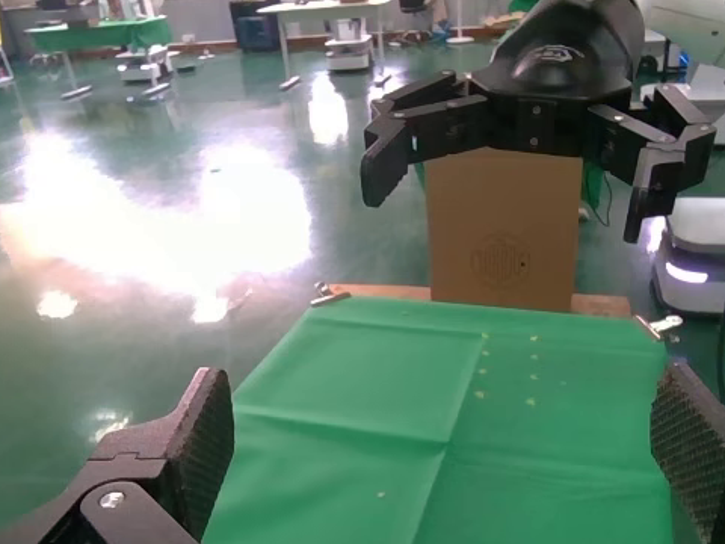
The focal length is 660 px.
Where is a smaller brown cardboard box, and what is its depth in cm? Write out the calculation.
Pixel: (502, 194)
Opposite edges: (427, 223), (578, 233)
Apparent span = sqrt((578 - 427)^2 + (233 - 223)^2) = 151 px
Actual span: about 39.7 cm
Distance = focal length * actual span / apparent span = 660 * 39.7 / 151 = 173.5 cm
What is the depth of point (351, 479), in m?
0.783
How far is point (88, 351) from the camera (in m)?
2.301
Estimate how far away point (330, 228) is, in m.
3.112
